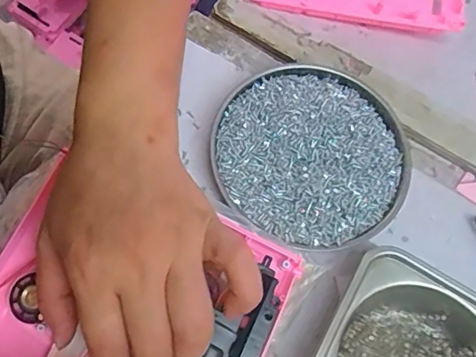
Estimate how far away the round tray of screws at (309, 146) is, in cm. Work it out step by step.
Edge pixels: (210, 156), (411, 156)
Real size ≈ 14.2 cm
Size in the image = 411 − 210 = 201 px
Focal length ≈ 500 px
Distance from the camera = focal length × real size ÷ size in the image = 500 × 14.2 ÷ 201 = 35.3 cm
